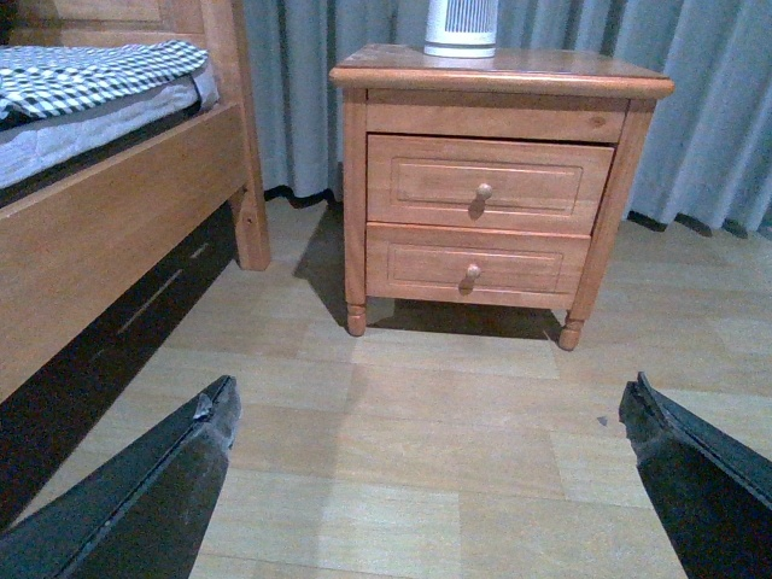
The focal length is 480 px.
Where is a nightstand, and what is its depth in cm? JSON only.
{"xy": [489, 168], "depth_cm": 72.0}
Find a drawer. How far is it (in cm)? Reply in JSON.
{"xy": [425, 180], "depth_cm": 73.7}
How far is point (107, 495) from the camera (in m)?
0.067
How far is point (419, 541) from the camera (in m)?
0.581
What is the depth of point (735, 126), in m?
1.157
